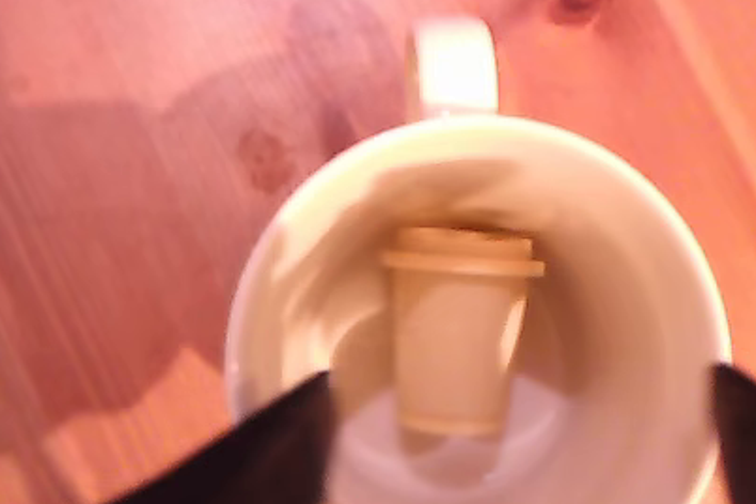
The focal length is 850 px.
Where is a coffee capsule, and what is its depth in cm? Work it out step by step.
Location: (452, 331)
Endpoints: (462, 230), (462, 437)
Span in pixels = 437 − 230 = 207 px
True span ≈ 4.5 cm
Depth = focal length × true span / span in pixels = 850 × 4.5 / 207 = 18.5 cm
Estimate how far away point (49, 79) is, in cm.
21.2
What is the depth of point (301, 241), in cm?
14.2
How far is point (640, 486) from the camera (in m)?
0.149
